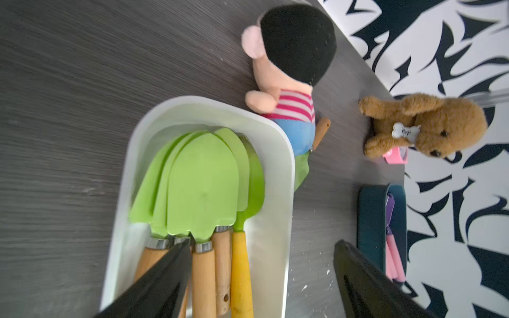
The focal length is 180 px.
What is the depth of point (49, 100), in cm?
13.7
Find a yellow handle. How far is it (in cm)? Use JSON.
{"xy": [241, 290], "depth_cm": 18.7}
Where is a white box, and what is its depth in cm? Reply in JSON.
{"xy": [267, 255], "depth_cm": 21.2}
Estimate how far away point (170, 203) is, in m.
0.16
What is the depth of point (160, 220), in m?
0.15
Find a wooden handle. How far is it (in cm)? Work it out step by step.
Position in the image: (204, 267)
Endpoints: (192, 284), (215, 283)
Apparent span = sqrt((215 - 192)^2 + (284 - 283)^2) = 23 px
True span: about 2.1 cm
Depth = focal length * true span / apparent span = 180 * 2.1 / 23 = 16.4 cm
